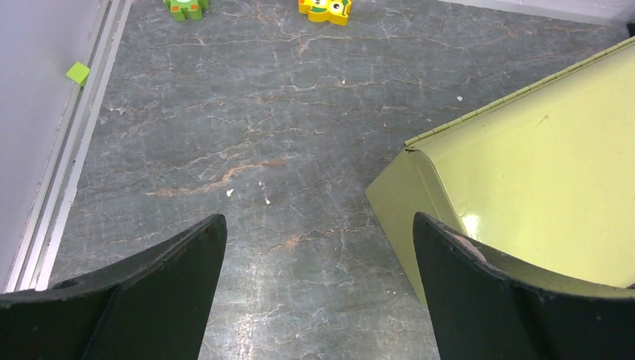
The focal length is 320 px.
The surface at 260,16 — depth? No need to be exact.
Around 18 in

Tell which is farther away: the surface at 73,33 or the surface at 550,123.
The surface at 73,33

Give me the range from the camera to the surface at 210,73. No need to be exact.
Around 17 in

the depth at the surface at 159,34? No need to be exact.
Around 17 in

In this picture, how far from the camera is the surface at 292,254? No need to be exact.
Around 15 in

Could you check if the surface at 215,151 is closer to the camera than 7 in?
No

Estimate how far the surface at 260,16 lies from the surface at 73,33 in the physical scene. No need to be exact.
Around 10 in

